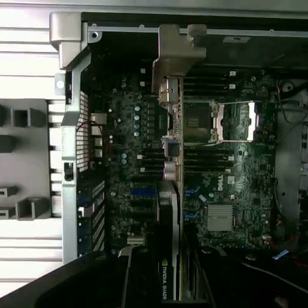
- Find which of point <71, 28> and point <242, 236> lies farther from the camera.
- Point <242, 236> lies farther out.
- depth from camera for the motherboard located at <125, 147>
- That's 42.3 cm.
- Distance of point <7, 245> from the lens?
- 45.2 cm or so.
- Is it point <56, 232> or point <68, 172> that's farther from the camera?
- My answer is point <56, 232>.
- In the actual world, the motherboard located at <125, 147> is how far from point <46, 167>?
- Around 14.3 cm.
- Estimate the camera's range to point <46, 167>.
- 44.0 cm, roughly.
